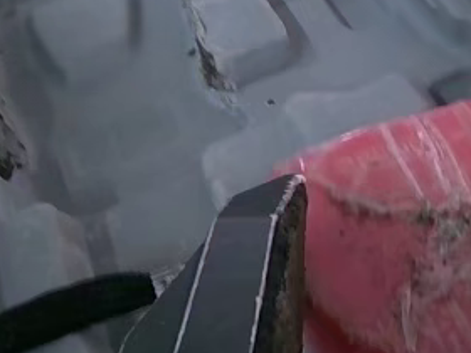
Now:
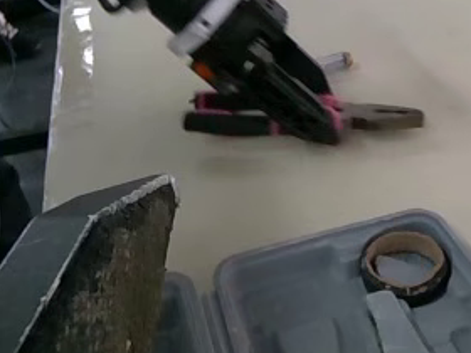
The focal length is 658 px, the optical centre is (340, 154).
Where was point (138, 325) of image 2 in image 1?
on the gripper
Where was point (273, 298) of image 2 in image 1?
out of view
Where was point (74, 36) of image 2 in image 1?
out of view
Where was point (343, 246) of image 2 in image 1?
out of view
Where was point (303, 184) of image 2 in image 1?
out of view
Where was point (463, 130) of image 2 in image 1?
out of view
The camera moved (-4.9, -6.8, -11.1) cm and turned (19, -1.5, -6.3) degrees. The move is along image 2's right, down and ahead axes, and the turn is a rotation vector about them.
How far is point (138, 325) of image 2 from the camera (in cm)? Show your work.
Same point in image 1: it moves with the camera, so can't triangulate
Depth by eye ≈ 8.3 cm
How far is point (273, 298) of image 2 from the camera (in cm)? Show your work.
Same point in image 1: out of view, so can't triangulate
Depth by eye ≈ 31.3 cm
